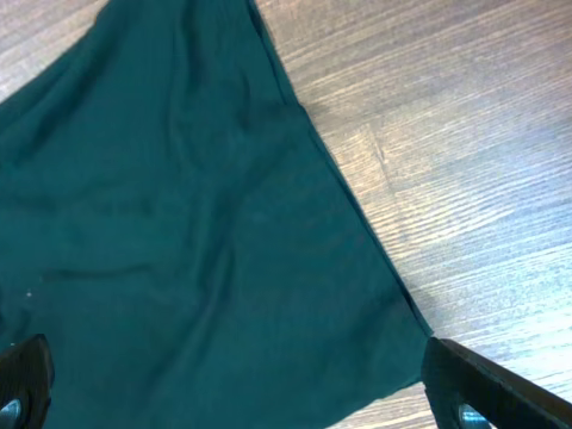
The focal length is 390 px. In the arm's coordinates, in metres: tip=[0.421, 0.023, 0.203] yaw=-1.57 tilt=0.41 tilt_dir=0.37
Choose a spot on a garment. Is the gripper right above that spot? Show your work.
Garment: pixel (128, 221)
Spot straight below the gripper: (288, 245)
Error right in the image ≈ -0.134 m
Error up in the image ≈ 0.016 m
Image right, in the arm's axes = (cos(yaw), sin(yaw)) = (cos(-1.57), sin(-1.57)) = (0.001, -1.000)
Image up, in the arm's axes = (-sin(yaw), cos(yaw)) = (1.000, 0.001)
Move = error right × image right + error up × image up = -0.134 × (0.001, -1.000) + 0.016 × (1.000, 0.001) = (0.016, 0.134) m
Target = tip + move = (0.421, 0.023) + (0.016, 0.134) = (0.437, 0.157) m
Length of the move = √(0.016² + 0.134²) = 0.135 m
Lined up (within 0.02 m)? 0.135 ≥ 0.02, so no
